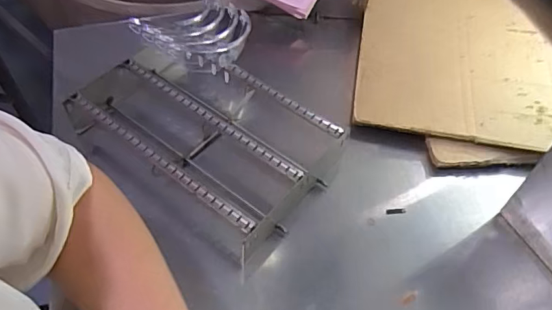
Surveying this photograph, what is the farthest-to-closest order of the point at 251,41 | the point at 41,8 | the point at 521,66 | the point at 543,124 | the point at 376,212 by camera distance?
the point at 41,8 > the point at 251,41 > the point at 521,66 > the point at 543,124 > the point at 376,212

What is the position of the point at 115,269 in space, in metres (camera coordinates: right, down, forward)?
(-0.122, 0.087, 0.363)

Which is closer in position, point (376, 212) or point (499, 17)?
point (376, 212)

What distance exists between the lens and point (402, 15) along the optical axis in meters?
0.815

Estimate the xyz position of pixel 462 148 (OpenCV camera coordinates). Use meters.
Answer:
(0.253, -0.009, 0.647)

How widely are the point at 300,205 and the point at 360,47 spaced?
0.308 metres

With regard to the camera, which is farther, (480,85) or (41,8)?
(41,8)

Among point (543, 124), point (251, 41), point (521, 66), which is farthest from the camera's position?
point (251, 41)

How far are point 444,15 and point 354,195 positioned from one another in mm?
400

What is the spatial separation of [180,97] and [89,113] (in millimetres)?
115

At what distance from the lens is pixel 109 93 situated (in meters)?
0.669

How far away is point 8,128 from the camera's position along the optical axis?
0.353 meters

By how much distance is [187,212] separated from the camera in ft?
2.030

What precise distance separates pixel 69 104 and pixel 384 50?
47.4 cm

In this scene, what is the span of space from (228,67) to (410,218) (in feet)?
1.022

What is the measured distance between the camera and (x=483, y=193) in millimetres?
625

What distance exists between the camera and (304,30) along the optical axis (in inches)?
31.54

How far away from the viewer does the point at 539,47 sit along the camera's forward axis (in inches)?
29.91

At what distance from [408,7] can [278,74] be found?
26.6cm

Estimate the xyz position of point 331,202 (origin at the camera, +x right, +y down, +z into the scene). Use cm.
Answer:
(7.1, 6.0, 60.7)

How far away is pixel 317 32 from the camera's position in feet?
2.619

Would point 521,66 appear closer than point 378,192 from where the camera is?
No

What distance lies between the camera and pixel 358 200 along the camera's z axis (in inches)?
23.93
